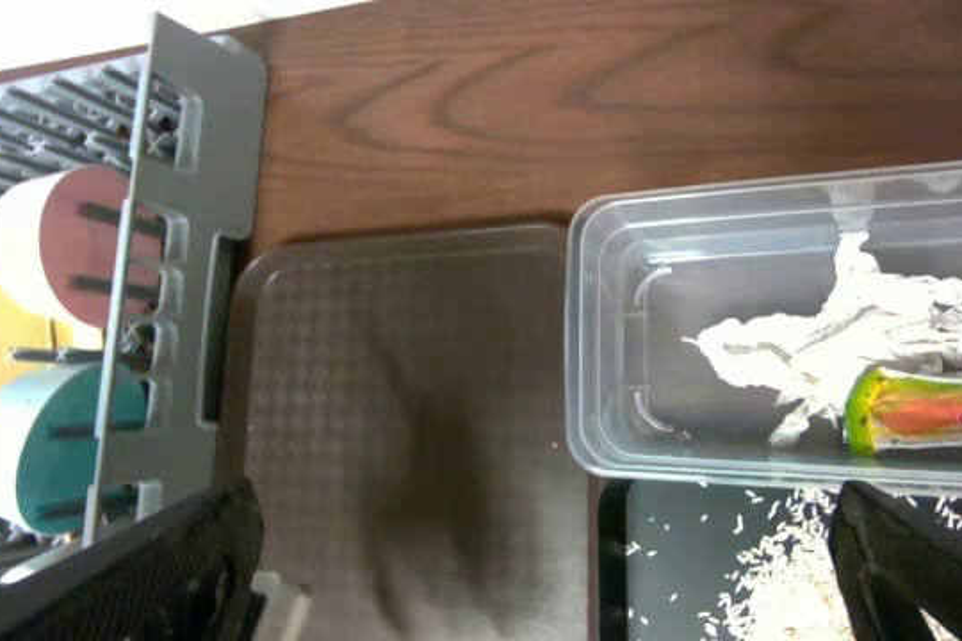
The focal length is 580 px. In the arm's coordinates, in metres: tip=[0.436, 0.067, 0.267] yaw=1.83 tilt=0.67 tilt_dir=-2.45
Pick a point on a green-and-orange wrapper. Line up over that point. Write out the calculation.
Green-and-orange wrapper: at (909, 410)
Where the gripper would land: (662, 459)
Offset right in the image ~ 0.116 m
Offset up in the image ~ 0.022 m
Image right, in the arm's axes = (cos(yaw), sin(yaw)) = (cos(1.83), sin(1.83)) = (-0.256, 0.967)
Image up, in the arm's axes = (-sin(yaw), cos(yaw)) = (-0.967, -0.256)
Move = offset right * image right + offset up * image up = 0.116 * (-0.256, 0.967) + 0.022 * (-0.967, -0.256) = (-0.051, 0.107) m
New position = tip + move = (0.436, 0.067) + (-0.051, 0.107) = (0.385, 0.174) m
Distance to move = sqrt((-0.051)**2 + 0.107**2) = 0.119 m
Lined up to begin with (within 0.02 m)? 0.119 >= 0.02, so no
